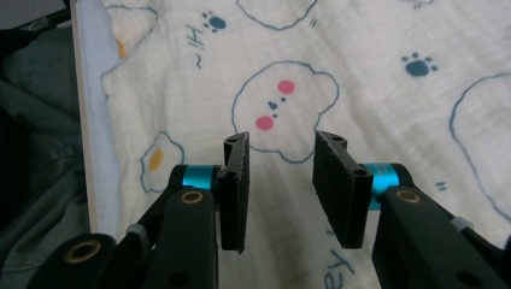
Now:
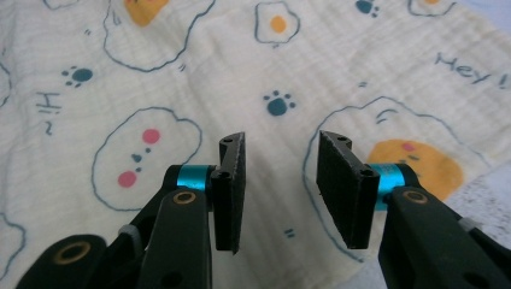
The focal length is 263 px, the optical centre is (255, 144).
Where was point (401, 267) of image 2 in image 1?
on the gripper
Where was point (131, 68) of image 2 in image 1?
[264, 23]
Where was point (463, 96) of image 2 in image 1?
out of view
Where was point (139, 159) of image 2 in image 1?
[274, 107]
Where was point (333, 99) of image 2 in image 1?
[483, 65]
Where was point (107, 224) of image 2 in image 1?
hidden
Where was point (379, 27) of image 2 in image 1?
out of view
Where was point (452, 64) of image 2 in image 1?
out of view
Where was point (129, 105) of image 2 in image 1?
[264, 56]
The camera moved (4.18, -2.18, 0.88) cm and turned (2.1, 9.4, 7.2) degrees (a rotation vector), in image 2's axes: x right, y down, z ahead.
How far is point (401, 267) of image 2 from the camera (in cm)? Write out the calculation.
Same point in image 1: it moves with the camera, so can't triangulate
Estimated depth ≈ 6.0 cm
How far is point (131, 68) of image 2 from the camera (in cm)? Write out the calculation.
Same point in image 1: (264, 23)
Lens distortion: small
Corrected for the turn = (264, 23) rotated by (-2.1, -9.4, -7.2) degrees = (206, 36)
Shift in x = 206 - 131 = 75 px
Pixels from centre = 206 - 255 = -49 px
Depth = (focal length * move right - pixels from centre * move ahead) / shift = (263 * 4.18 - (-49) * 0.88) / 75 = (1099.34 - (-43.12)) / 75 = 1142.46 / 75 = 15.2 cm
